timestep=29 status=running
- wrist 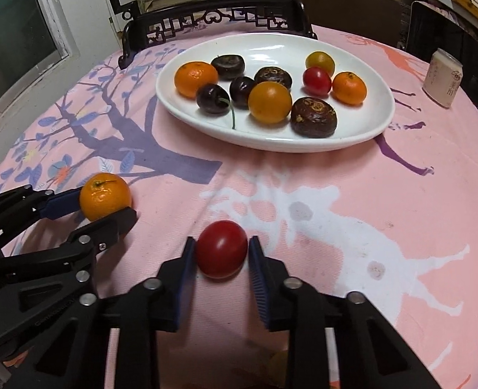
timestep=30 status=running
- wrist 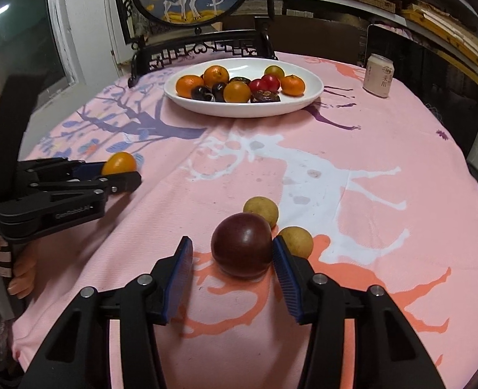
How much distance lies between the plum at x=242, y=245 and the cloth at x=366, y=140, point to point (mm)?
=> 220 mm
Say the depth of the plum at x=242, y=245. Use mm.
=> 106 mm
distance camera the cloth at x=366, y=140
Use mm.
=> 216 mm
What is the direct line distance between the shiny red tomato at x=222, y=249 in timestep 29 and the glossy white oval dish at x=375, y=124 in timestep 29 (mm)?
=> 153 mm
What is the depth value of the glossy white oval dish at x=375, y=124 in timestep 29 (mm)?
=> 145 mm
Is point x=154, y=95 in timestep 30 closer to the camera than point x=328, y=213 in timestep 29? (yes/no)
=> No
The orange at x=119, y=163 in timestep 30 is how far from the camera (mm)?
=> 169 mm
